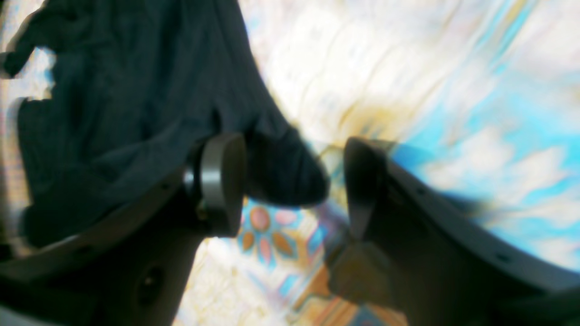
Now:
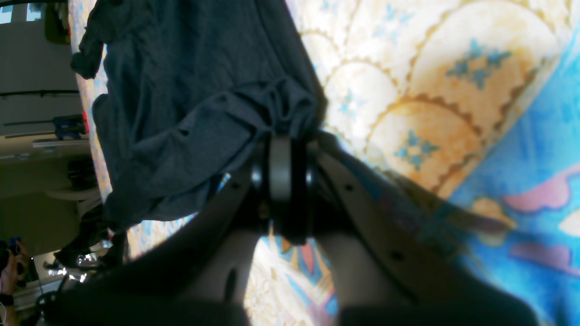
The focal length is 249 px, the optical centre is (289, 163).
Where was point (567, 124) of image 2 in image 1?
[418, 167]
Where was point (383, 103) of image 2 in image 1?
[328, 144]
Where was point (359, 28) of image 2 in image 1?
[315, 95]
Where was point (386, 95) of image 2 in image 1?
[330, 139]
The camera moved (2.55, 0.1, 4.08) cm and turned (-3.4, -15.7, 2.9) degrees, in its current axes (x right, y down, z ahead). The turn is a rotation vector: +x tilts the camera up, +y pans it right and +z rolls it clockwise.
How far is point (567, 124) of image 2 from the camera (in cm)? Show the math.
Same point in image 1: (418, 167)
Lens distortion: too large to triangulate
Depth: about 6.0 cm
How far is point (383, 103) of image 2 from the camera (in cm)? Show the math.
Same point in image 1: (328, 144)
Lens distortion: small
Without the rotation = (328, 144) rotated by (3.4, 15.7, -2.9) degrees = (402, 123)
Shift in y = 123 - 103 = 20 px
Pixels from centre = 123 - 163 = -40 px
Depth = (focal length * move down - pixels from centre * move ahead) / shift = (249 * 0.1 - (-40) * 4.08) / 20 = (24.9 - (-163.2)) / 20 = 188.1 / 20 = 9.4 cm
